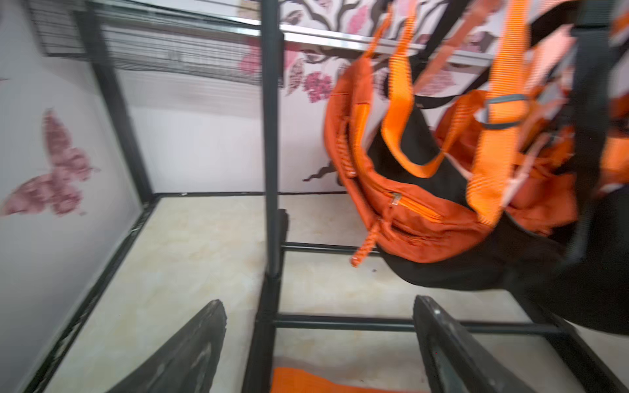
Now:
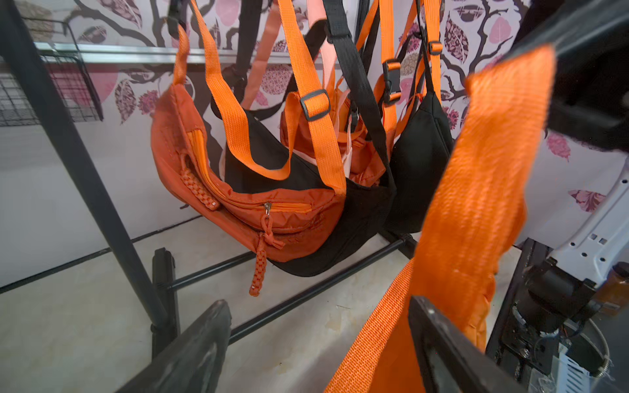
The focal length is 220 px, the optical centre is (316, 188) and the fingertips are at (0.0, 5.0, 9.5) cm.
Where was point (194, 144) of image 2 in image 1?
[358, 116]
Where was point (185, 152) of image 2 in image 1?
[348, 119]
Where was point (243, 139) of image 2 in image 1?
[400, 123]
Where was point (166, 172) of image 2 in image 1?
[329, 130]
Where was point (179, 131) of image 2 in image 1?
[350, 100]
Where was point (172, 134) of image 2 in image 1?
[344, 100]
